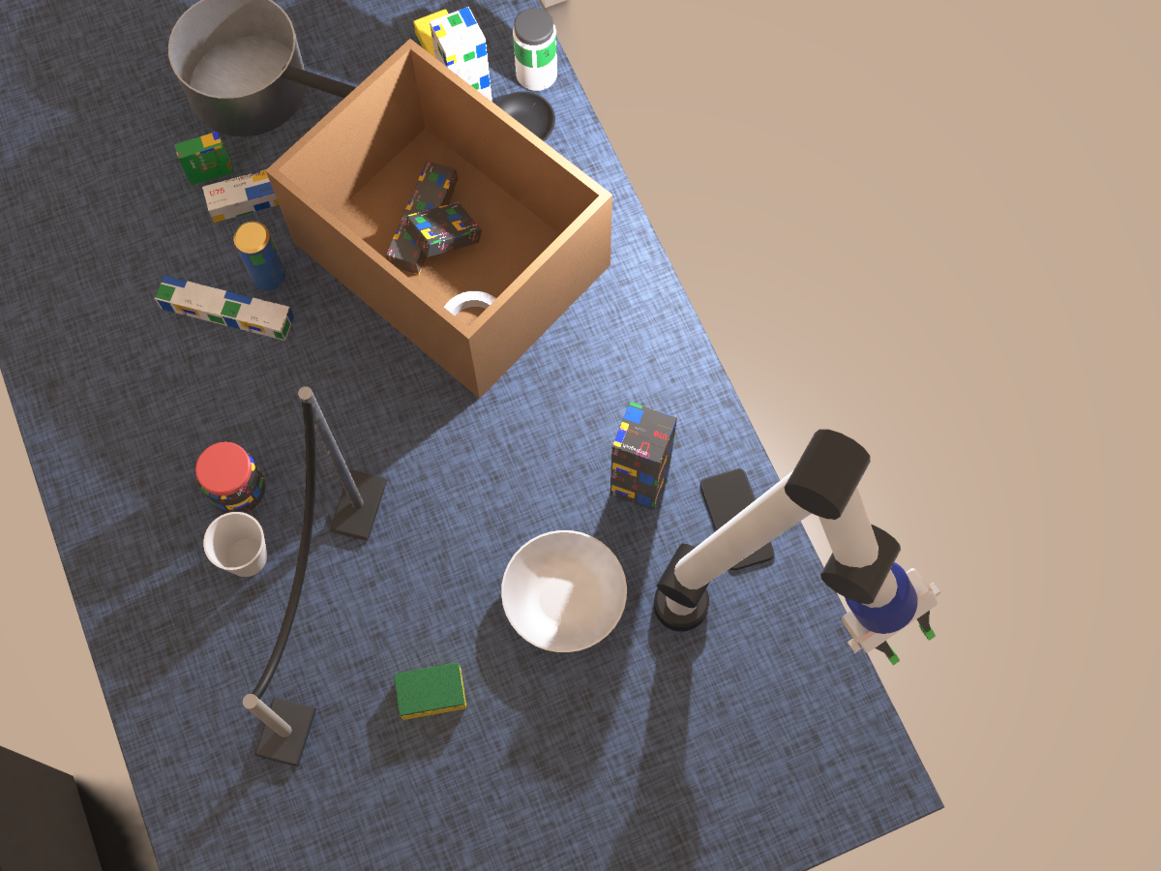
What's the depth of the cup at [236, 544] in this frame (m)? Number only.
2.16
Quick one: point [766, 433] nearer the lens than point [227, 292]? (Y/N)
N
How much is the distance from the sponge at [430, 691] to the box at [641, 455] (m)? Number only.
0.44
Give me the range from the camera to the sponge at [430, 691]. Measure in m. Number only.
2.05
